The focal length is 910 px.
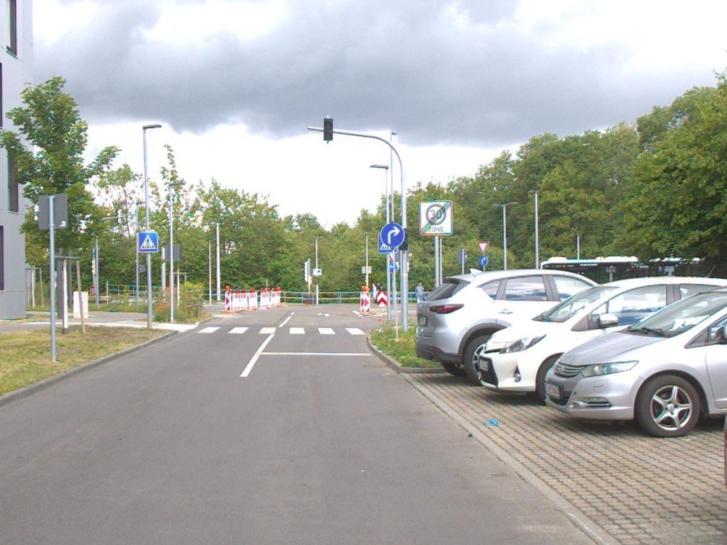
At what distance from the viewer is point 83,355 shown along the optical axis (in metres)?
18.0

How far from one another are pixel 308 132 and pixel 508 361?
15645 mm

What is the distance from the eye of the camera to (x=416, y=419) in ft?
35.1

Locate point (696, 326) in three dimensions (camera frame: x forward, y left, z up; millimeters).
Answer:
(9141, -3271, -509)

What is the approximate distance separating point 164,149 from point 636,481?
1360 inches

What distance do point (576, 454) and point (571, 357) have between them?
1.78 meters

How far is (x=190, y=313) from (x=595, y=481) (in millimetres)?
30957

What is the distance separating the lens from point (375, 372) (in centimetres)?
1665

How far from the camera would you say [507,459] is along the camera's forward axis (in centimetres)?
804

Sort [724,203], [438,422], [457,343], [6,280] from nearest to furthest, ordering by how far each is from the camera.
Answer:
1. [438,422]
2. [457,343]
3. [724,203]
4. [6,280]

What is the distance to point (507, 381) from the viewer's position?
37.9 ft

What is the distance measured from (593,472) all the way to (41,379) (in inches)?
361

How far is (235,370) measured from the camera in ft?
54.5

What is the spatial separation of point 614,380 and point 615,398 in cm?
16

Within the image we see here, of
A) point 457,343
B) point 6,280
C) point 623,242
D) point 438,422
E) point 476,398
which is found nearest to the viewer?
point 438,422

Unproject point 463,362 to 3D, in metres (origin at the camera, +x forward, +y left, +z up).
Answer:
(13.78, -1.49, -1.30)

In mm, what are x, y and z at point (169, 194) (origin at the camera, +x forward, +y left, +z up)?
(38903, 8395, 3215)

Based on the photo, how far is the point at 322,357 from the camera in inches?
792

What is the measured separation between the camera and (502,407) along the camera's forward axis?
447 inches

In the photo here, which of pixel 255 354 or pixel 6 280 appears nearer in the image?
pixel 255 354

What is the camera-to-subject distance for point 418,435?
9.39 meters

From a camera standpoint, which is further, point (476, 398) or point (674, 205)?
point (674, 205)

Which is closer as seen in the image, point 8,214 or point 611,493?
point 611,493
